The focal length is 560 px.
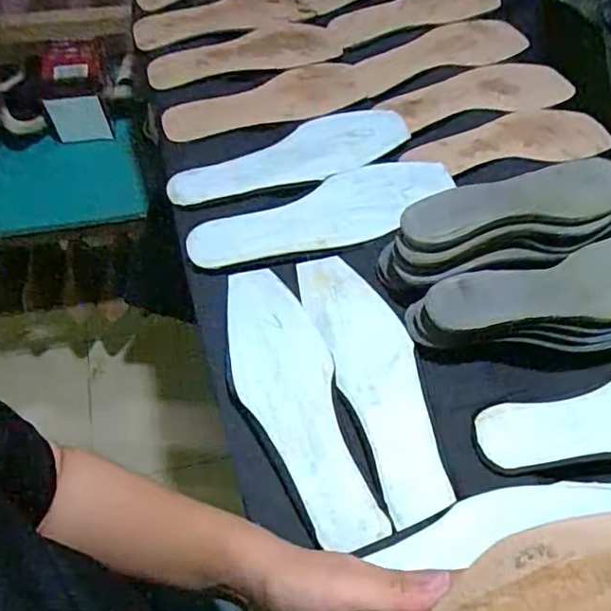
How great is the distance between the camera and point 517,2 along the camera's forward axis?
100.2 cm

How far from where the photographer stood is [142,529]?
1.109 ft

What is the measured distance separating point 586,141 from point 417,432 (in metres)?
0.403

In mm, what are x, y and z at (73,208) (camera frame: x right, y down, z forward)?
(-423, -173, 1083)

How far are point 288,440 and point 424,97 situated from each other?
45.6 cm

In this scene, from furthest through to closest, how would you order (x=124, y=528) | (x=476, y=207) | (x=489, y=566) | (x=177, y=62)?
(x=177, y=62) > (x=476, y=207) > (x=124, y=528) > (x=489, y=566)

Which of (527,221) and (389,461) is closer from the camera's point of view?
(389,461)

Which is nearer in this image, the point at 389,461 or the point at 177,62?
the point at 389,461

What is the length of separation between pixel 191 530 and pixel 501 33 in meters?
0.718

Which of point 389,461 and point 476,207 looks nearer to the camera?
point 389,461

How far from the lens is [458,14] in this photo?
2.487 feet

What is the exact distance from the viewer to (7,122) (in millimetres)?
1024

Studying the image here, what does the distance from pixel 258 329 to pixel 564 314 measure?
26.2 cm

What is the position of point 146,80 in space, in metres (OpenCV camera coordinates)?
(-0.193, -0.275, 0.734)

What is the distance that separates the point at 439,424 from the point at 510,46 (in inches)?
21.28

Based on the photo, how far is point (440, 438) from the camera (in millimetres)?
449

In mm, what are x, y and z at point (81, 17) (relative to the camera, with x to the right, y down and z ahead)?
(-308, -398, 843)

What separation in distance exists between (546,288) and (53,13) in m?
0.767

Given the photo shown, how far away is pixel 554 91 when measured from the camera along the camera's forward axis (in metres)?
0.694

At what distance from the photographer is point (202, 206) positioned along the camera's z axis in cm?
59.3

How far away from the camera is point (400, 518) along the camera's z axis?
16.58 inches

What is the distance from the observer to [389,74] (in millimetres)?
722

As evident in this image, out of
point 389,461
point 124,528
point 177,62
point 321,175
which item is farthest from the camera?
point 177,62
